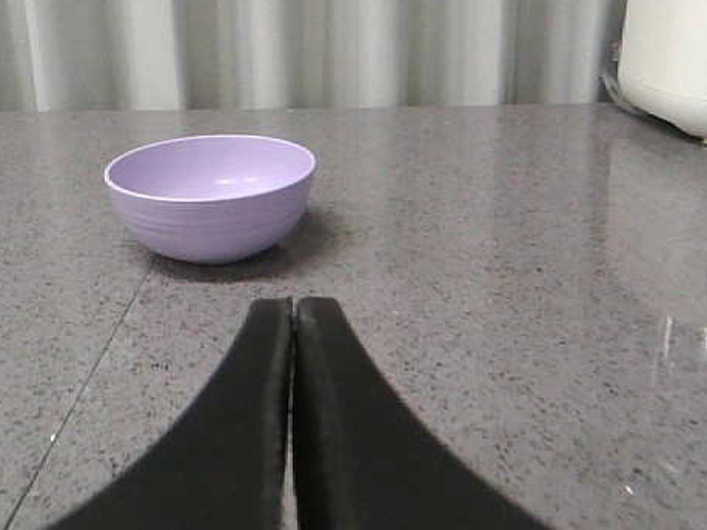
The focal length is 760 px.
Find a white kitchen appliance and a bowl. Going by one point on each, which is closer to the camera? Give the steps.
White kitchen appliance: pixel (706, 34), depth ≈ 63.8 cm
Bowl: pixel (227, 179), depth ≈ 54.3 cm
Compare the depths: 54.3 < 63.8
Closer to the camera: bowl
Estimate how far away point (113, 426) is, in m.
0.327
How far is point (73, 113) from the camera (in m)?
0.875
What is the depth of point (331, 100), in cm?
89.1
